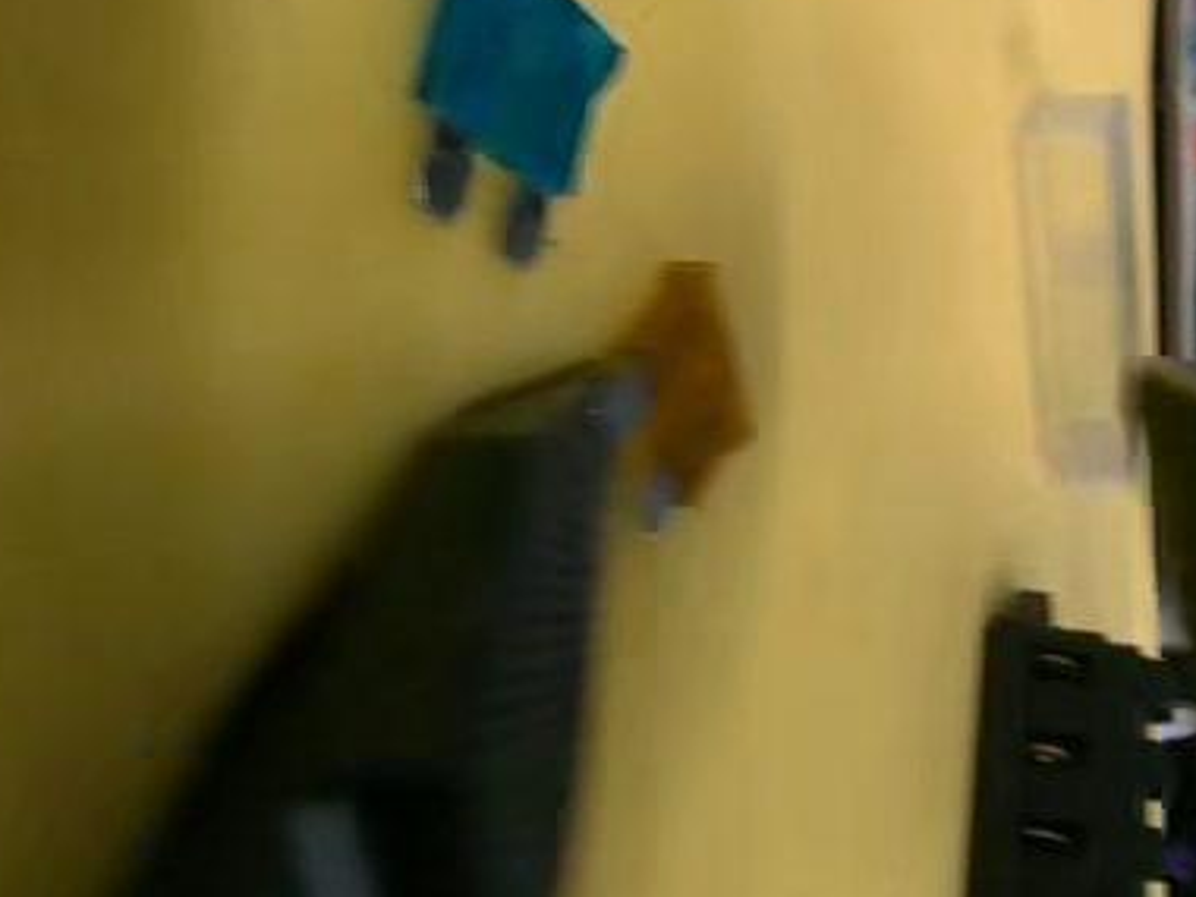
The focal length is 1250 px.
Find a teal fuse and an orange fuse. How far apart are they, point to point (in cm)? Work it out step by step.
Teal fuse: at (514, 64), depth ≈ 9.1 cm
Orange fuse: at (687, 382), depth ≈ 10.8 cm
Offset in the image plane ≈ 2.7 cm
Depth offset = 10.8 - 9.1 = 1.7 cm
Distance = √(offset in the image plane² + depth offset²) = √(2.7² + 1.7²) = 3.2 cm
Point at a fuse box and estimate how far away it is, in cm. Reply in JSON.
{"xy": [1071, 838], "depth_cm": 22.9}
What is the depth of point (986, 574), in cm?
25.9
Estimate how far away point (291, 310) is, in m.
0.073
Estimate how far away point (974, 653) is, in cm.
24.3
